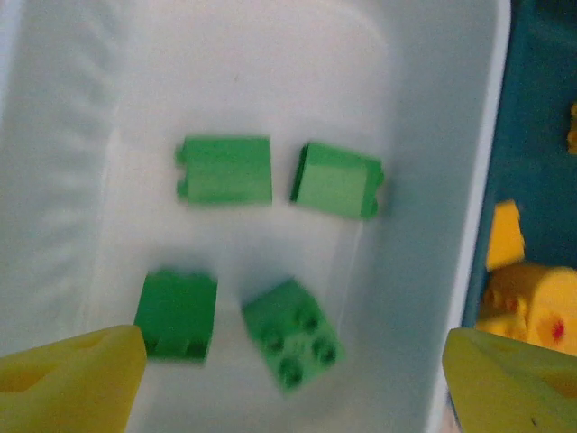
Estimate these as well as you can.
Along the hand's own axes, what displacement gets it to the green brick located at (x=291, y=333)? left: 0.1 centimeters, down: 3.3 centimeters and forward: 3.7 centimeters
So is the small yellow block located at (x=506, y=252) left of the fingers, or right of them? right
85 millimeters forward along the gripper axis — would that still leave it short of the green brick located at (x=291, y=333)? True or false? false
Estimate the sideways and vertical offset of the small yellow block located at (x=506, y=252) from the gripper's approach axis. right: 11.6 centimeters and down: 3.1 centimeters
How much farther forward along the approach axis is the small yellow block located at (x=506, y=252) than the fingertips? ~9.6 centimeters
